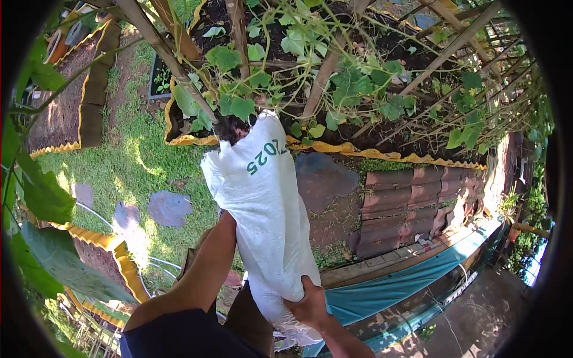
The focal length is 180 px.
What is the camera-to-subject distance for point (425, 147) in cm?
91.7

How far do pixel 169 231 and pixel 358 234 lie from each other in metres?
1.300

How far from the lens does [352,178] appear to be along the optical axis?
105.8 centimetres

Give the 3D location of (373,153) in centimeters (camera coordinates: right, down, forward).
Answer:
(45.4, -10.9, 80.0)

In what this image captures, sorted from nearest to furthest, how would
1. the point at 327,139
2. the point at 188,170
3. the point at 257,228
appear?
the point at 257,228, the point at 327,139, the point at 188,170

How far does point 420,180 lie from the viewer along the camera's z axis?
1067 millimetres

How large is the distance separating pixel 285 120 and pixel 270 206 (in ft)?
1.501

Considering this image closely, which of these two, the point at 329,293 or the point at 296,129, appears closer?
the point at 296,129

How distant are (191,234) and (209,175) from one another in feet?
2.548

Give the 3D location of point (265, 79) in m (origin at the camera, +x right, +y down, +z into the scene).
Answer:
(-0.033, -0.223, 0.385)

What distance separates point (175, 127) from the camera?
75.6 centimetres

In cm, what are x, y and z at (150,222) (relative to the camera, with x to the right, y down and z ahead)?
(-89.3, 32.6, 100.7)

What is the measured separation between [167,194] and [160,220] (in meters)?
0.210

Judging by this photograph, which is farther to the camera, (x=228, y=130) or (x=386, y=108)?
(x=228, y=130)

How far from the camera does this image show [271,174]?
480 mm

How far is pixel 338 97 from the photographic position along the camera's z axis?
1.452ft

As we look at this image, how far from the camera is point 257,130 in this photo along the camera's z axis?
1.984 ft

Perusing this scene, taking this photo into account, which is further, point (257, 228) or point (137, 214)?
point (137, 214)

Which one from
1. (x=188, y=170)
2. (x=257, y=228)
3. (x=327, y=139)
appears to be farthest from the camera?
(x=188, y=170)

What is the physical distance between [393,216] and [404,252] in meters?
0.340

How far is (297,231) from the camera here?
426mm

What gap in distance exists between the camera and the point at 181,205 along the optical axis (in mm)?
995

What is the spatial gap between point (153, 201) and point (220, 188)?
2.732 ft
